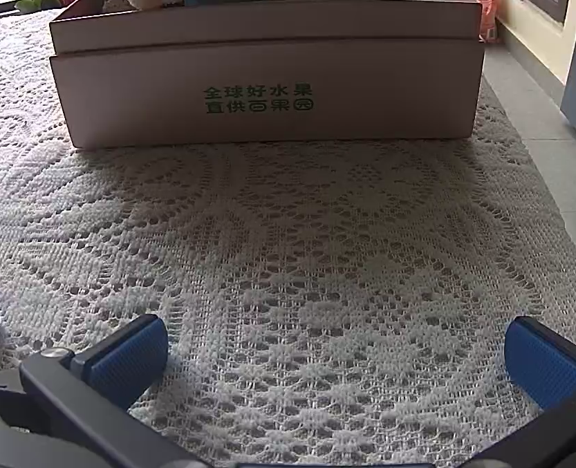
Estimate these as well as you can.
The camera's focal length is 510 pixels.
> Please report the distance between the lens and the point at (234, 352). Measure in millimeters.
157 millimeters
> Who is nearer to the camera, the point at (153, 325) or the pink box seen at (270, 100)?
the point at (153, 325)
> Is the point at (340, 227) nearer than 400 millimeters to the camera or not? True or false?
true
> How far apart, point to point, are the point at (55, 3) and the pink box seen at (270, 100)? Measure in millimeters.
1674 millimeters
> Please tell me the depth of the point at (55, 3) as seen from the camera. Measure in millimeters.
1512 millimeters
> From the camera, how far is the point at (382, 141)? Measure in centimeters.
23.9 centimeters
